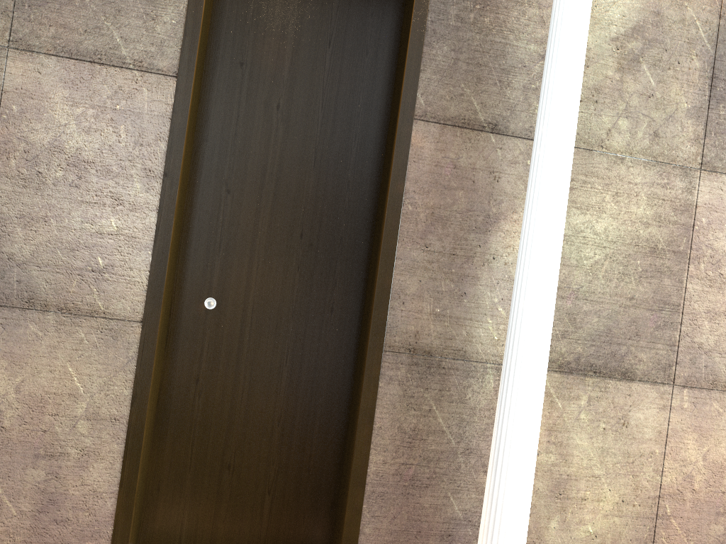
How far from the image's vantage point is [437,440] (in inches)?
107

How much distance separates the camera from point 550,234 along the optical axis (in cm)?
247

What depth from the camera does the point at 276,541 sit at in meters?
2.85

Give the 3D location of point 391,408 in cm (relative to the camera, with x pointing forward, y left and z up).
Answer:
(269, -12, -58)

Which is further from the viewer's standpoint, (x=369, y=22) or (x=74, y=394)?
(x=369, y=22)

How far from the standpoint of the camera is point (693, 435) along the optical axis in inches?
114

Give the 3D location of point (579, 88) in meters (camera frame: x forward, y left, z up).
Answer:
(2.51, -0.87, 0.74)

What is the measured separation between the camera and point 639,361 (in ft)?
9.40

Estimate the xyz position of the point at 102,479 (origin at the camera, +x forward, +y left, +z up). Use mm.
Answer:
(2514, 1042, -832)

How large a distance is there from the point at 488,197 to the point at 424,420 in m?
1.01

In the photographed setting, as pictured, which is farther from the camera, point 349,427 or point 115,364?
point 349,427

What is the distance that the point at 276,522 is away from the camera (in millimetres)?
2855

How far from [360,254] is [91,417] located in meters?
1.32

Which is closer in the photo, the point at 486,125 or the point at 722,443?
the point at 486,125

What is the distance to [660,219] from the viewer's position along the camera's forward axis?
113 inches

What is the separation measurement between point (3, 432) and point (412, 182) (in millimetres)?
1924

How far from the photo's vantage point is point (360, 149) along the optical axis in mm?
2902

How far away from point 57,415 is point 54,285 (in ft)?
1.68

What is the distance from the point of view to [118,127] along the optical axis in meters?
2.51

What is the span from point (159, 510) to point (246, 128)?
174cm

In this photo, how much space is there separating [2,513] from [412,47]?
2.51 meters
